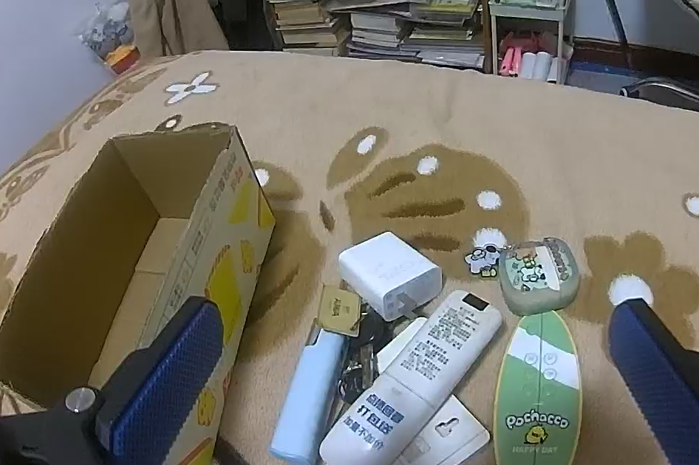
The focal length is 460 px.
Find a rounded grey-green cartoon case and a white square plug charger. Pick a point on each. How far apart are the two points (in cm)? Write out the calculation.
Rounded grey-green cartoon case: pixel (535, 270), depth: about 30.4 cm
White square plug charger: pixel (391, 270), depth: about 31.4 cm
Gap in the image plane: about 10.0 cm
Depth gap = 31.4 - 30.4 = 1.0 cm
Straight-line distance = sqrt(gap in the image plane^2 + depth gap^2) = sqrt(10.0^2 + 1.0^2) = 10.0 cm
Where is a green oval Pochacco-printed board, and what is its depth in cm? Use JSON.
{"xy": [537, 406], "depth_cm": 24.6}
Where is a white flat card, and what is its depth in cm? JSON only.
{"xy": [409, 462], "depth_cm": 22.7}
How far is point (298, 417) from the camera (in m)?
0.24
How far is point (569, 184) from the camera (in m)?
0.40
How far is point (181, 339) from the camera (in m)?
0.08
